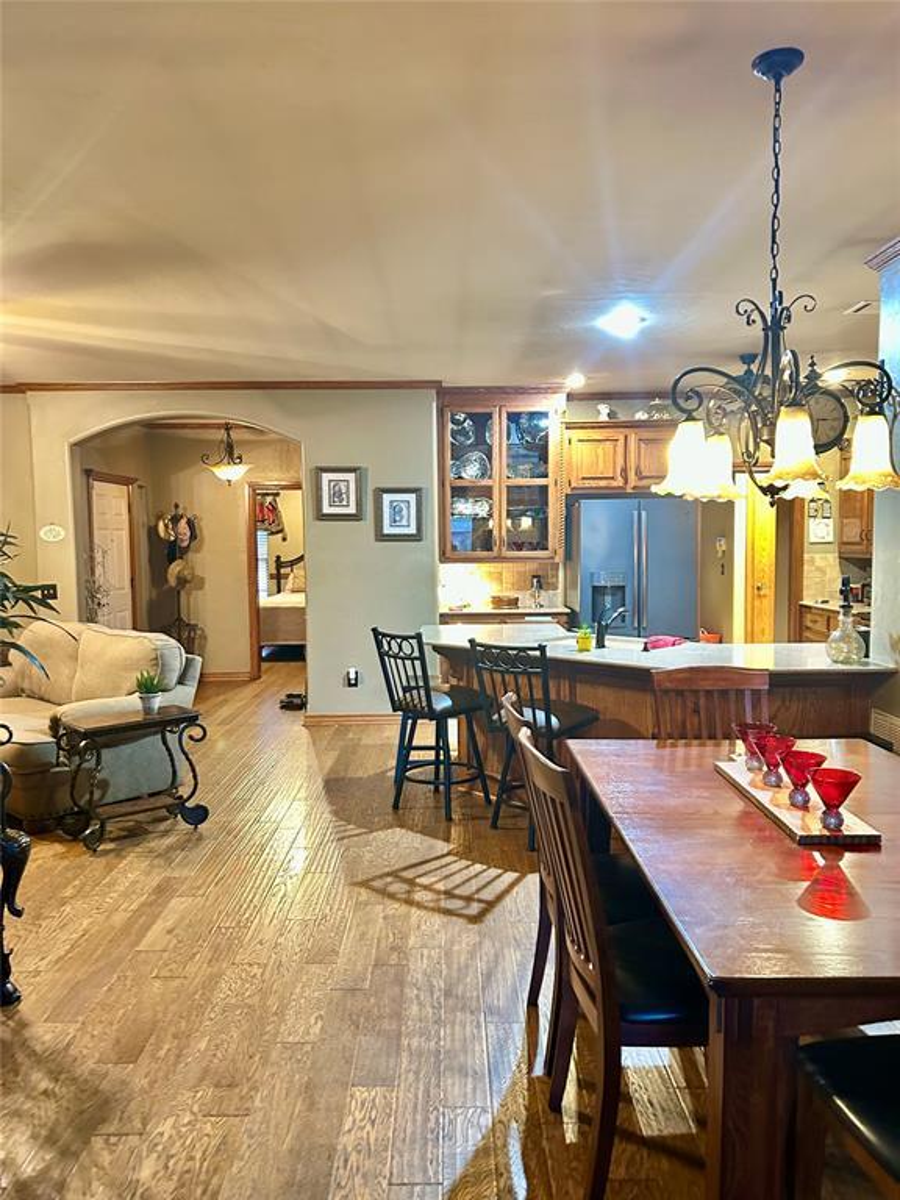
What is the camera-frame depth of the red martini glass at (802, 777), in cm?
211.3
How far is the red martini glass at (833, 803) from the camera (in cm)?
192.1
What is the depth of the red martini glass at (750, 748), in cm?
238.7
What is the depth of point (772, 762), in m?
2.254
